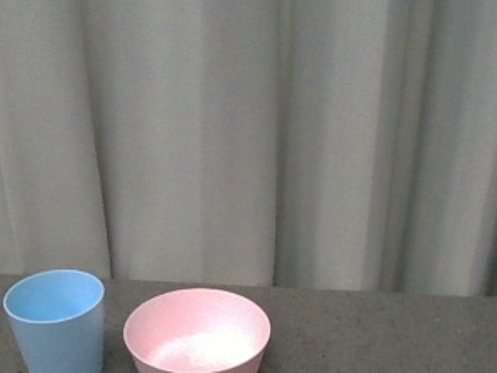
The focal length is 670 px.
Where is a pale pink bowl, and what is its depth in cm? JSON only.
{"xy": [197, 338], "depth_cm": 59.0}
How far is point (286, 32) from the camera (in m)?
0.58
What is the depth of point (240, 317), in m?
0.58
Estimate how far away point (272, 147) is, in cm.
62.7
